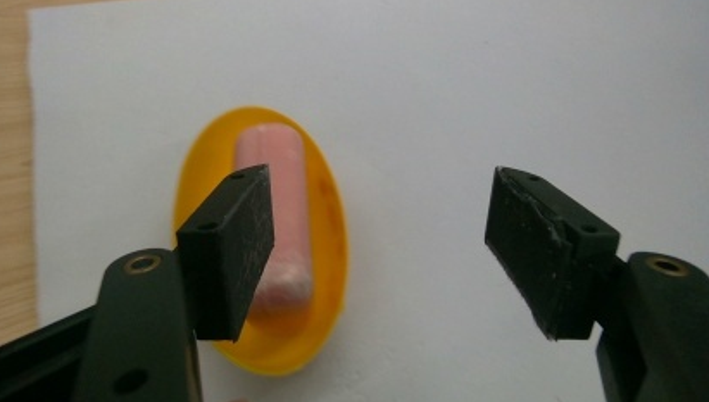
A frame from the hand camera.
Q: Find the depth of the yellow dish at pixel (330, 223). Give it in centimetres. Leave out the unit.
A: 18.2
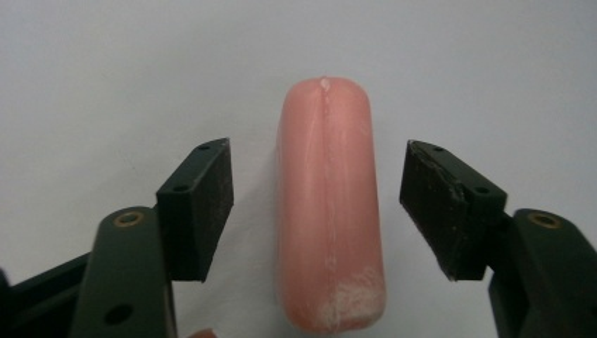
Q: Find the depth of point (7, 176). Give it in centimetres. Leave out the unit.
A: 12.6
